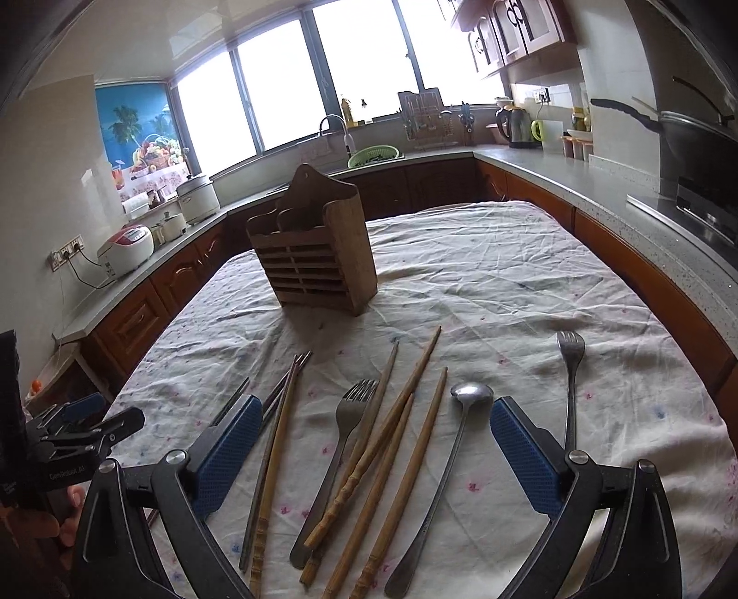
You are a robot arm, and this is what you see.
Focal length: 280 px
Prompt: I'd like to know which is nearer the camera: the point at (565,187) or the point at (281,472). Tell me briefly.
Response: The point at (281,472), by the look of it.

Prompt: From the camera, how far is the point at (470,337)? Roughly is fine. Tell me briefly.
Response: The point at (470,337) sits about 11 inches away.

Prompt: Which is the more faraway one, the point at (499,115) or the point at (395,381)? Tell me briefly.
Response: My answer is the point at (499,115).

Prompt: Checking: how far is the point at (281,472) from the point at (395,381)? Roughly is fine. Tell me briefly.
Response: Close to 5 inches.

